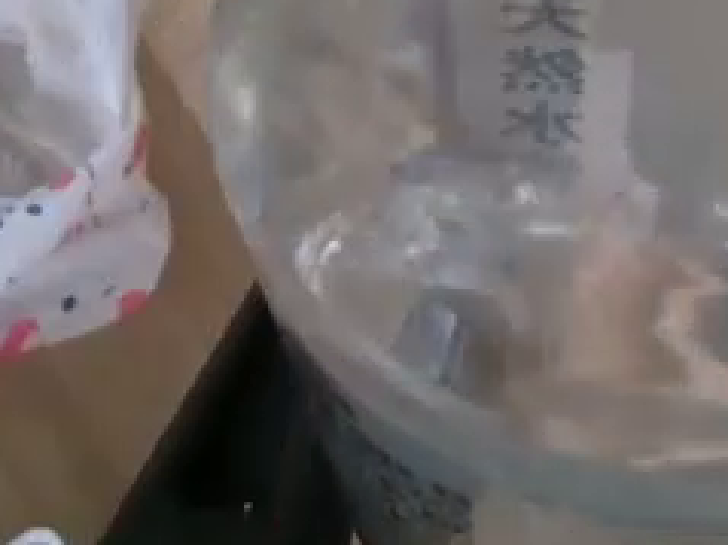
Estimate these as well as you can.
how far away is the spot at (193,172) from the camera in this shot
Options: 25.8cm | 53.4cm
53.4cm
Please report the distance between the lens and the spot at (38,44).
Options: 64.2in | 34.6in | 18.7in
18.7in
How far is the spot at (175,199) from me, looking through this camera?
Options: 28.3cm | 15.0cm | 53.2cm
53.2cm
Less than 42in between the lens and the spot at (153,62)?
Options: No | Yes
Yes
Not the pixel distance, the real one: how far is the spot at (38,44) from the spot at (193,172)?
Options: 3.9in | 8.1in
3.9in
